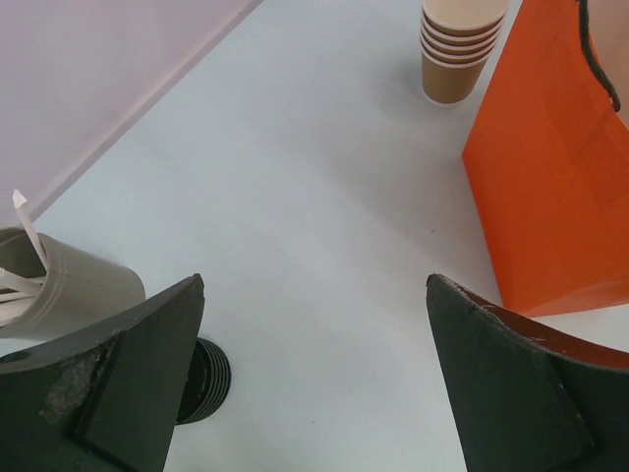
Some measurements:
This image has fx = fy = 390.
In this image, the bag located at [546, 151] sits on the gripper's right.
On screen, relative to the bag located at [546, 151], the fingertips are lower.
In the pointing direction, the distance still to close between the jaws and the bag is 14.5 centimeters.
